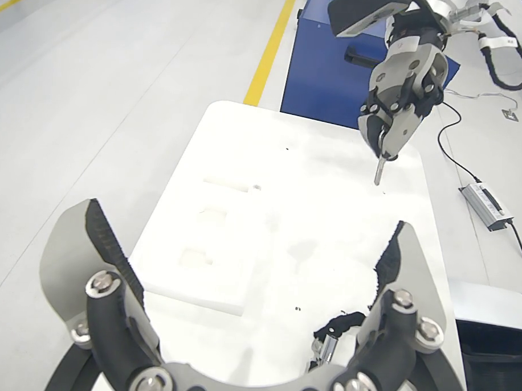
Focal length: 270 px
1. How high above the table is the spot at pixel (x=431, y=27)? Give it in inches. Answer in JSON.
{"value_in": 14.7}
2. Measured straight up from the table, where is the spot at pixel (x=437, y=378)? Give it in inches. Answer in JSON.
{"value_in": 15.2}
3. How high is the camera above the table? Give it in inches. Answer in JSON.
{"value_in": 18.3}
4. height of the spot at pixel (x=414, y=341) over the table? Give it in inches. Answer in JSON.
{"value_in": 15.2}
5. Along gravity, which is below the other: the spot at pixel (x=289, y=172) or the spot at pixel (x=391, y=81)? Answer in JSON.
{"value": "spot at pixel (x=289, y=172)"}
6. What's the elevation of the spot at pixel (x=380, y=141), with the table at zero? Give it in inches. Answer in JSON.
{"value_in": 11.4}
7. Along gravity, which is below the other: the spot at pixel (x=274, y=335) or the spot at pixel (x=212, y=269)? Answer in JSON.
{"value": "spot at pixel (x=274, y=335)"}
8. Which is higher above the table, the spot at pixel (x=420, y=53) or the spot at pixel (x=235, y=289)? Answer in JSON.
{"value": "spot at pixel (x=420, y=53)"}
